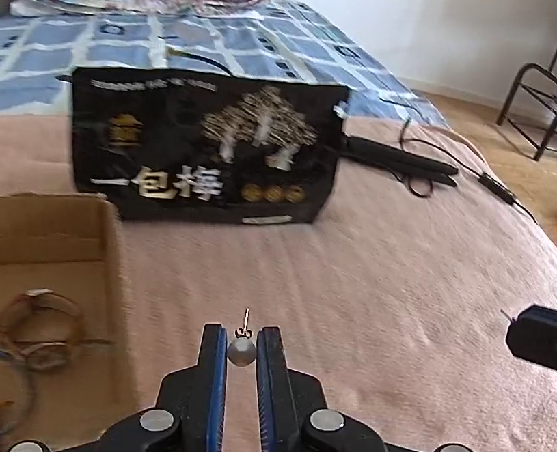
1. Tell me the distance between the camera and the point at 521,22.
The camera is 175 centimeters from the point at 521,22.
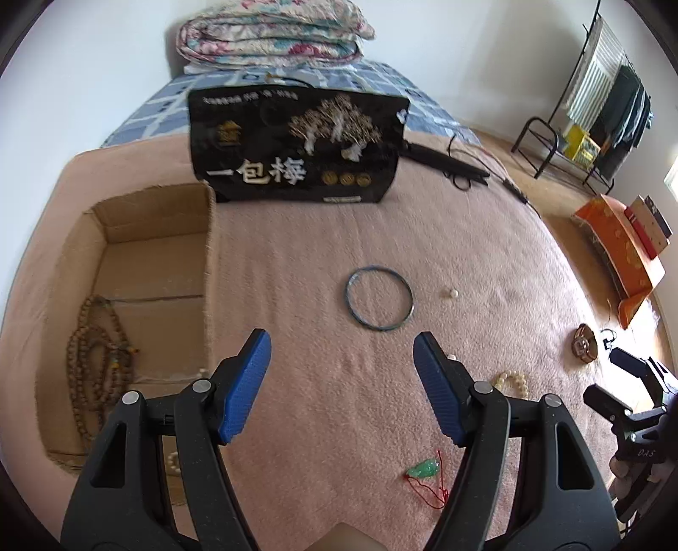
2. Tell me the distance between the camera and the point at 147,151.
The camera is 33 centimeters from the point at 147,151.
